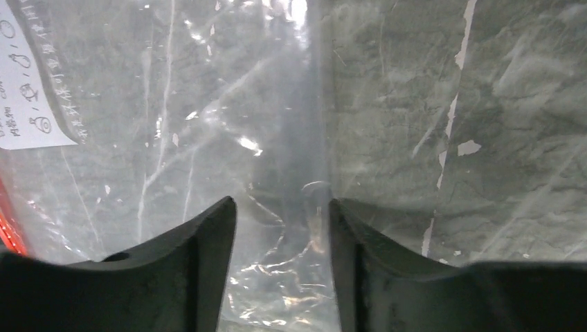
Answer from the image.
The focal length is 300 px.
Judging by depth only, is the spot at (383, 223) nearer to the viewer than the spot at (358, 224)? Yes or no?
no
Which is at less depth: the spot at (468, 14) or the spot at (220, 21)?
spot at (468, 14)
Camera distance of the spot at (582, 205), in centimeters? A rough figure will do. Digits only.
12
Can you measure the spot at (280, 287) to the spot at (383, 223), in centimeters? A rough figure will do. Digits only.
8
